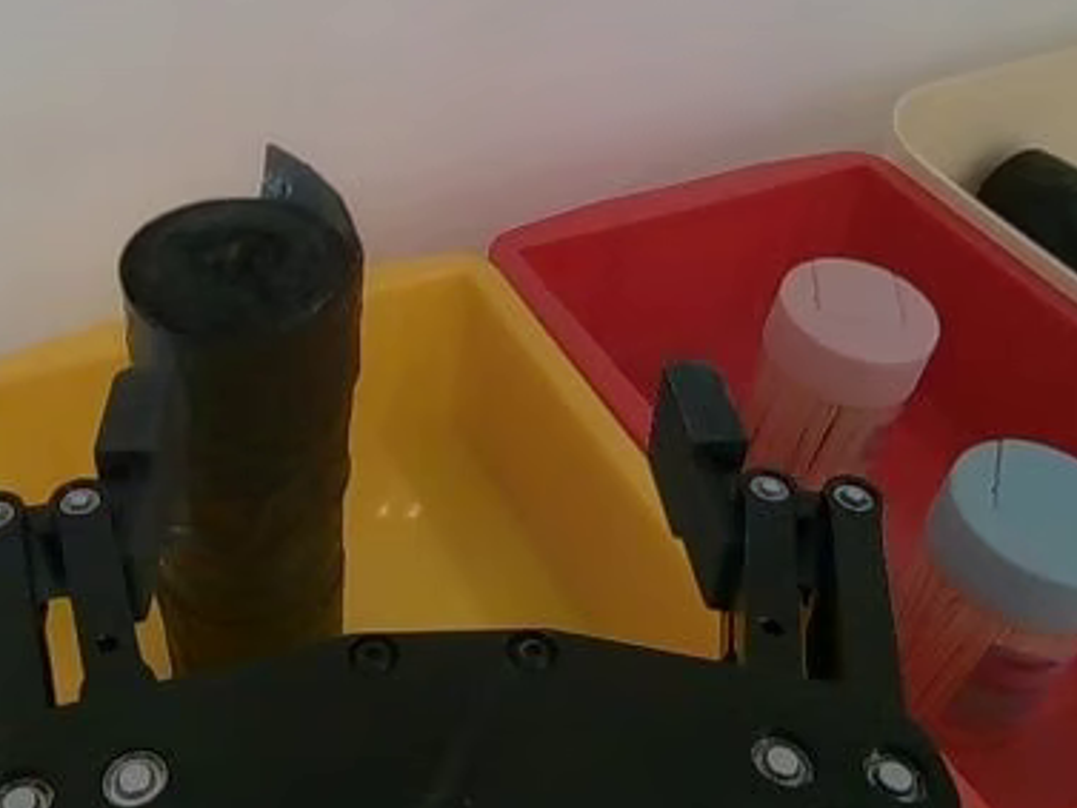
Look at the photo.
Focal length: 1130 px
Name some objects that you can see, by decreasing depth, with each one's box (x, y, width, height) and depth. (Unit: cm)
- toothpick container: [746, 257, 194, 231], 34.5 cm
- black plastic bag roll: [120, 148, 243, 526], 21.8 cm

